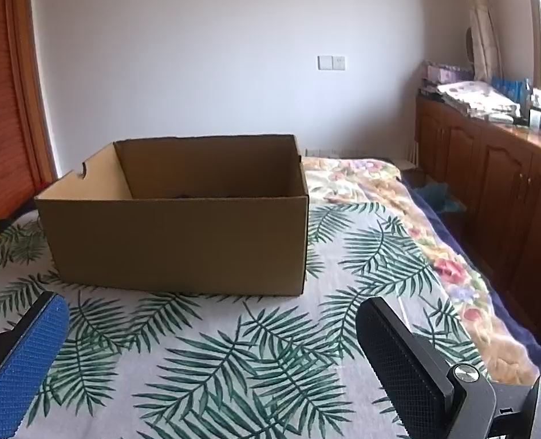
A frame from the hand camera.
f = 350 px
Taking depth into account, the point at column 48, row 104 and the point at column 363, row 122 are 7 ft apart.
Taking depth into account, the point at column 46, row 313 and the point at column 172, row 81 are 7 ft apart.
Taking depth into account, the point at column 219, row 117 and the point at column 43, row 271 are 6 ft apart.
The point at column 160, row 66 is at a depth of 6 ft.
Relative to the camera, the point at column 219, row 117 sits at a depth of 7 ft.
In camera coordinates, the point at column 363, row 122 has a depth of 7 ft.
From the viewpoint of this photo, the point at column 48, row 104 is 7 ft away.
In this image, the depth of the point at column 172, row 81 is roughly 7 ft.
